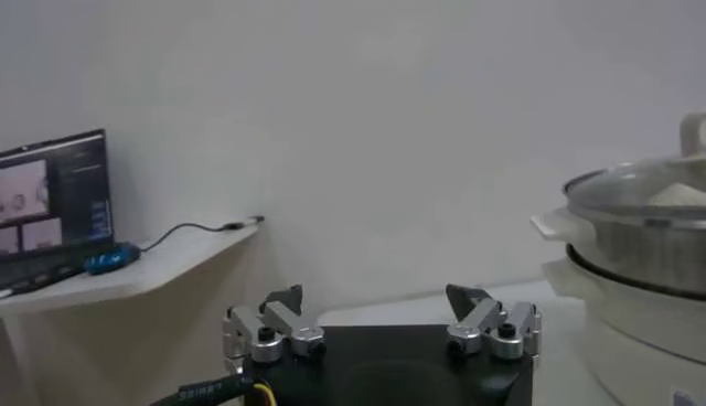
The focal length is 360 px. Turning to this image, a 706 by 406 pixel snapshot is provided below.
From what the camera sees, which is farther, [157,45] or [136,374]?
[136,374]

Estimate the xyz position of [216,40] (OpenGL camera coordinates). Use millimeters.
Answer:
(-278, 329, -715)

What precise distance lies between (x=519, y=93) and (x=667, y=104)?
24.5cm

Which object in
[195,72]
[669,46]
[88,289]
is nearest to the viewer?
[88,289]

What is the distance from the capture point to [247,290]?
785 millimetres

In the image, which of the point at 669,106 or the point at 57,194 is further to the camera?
the point at 57,194

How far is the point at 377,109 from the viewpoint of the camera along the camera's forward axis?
690mm

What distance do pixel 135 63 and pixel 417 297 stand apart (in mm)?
756

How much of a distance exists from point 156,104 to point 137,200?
8.40 inches

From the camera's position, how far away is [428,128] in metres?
0.682

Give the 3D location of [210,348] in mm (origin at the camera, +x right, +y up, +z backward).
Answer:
(-333, -321, -818)

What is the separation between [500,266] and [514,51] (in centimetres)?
39.7

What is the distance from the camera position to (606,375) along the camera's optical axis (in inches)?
14.90

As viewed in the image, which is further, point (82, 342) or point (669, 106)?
point (82, 342)

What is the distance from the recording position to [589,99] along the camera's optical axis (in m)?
0.633

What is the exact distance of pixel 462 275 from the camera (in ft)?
2.351

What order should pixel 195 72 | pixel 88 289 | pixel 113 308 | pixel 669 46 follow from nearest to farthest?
pixel 88 289 → pixel 669 46 → pixel 195 72 → pixel 113 308

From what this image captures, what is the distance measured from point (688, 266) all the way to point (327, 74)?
60.1 centimetres

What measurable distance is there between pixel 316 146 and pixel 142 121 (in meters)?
0.382

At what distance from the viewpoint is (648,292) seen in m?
0.303

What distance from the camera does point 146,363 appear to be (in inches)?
33.35

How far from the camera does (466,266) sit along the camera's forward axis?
0.713 m

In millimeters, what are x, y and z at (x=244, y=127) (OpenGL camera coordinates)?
(-228, 160, -733)
